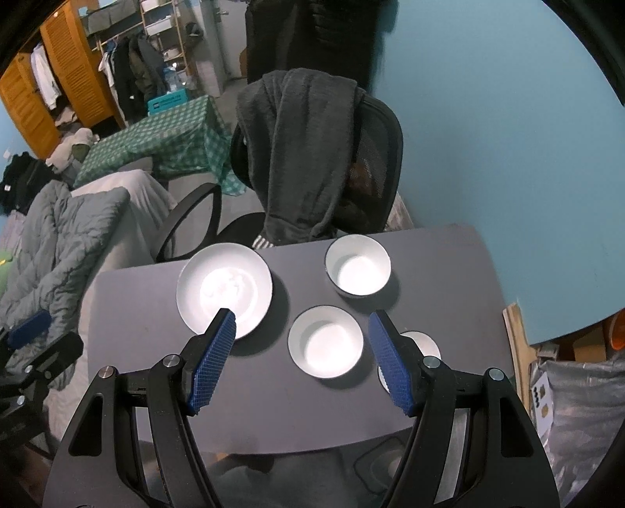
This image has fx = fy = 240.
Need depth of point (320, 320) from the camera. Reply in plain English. Looks like 38.3 cm.
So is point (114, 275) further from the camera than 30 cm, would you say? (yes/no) Yes
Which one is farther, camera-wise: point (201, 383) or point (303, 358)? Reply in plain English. Point (303, 358) is further.
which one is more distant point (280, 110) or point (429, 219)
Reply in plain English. Point (429, 219) lies farther out.
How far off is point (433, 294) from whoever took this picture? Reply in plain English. Around 40.7 cm.
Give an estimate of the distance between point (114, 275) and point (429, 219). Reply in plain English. They're about 89.2 cm apart.
